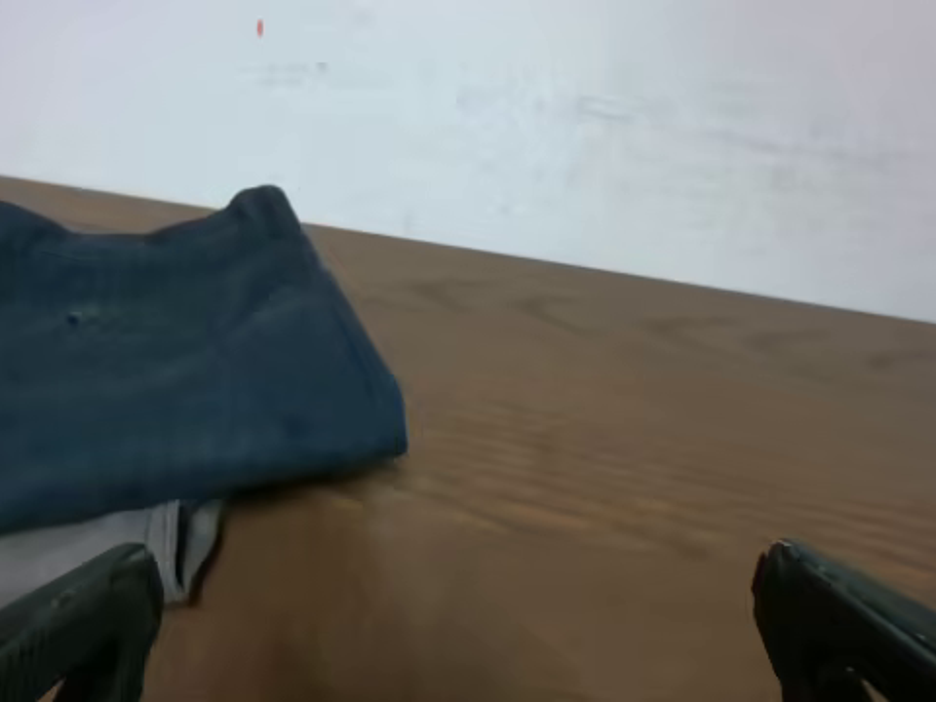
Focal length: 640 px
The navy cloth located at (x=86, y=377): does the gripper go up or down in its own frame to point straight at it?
down
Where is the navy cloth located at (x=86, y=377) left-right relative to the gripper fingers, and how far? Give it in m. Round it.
left by 0.17 meters
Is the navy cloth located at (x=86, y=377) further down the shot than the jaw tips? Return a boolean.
false
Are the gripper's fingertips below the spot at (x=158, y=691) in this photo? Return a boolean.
false
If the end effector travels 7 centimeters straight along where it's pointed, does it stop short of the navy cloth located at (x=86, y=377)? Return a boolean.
true
